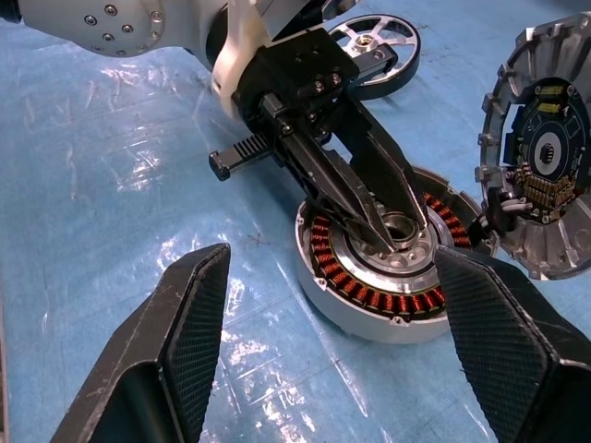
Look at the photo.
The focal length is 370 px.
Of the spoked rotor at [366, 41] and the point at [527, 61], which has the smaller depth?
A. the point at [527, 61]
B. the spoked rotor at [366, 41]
A
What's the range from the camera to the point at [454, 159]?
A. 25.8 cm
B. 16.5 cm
A
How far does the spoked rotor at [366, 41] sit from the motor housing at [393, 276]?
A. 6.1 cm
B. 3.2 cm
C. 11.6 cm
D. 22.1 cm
D
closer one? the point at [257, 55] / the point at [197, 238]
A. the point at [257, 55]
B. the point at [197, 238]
A
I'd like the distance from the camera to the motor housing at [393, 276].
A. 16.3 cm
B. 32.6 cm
A
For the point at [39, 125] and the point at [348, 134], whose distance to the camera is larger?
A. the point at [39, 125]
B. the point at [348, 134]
A
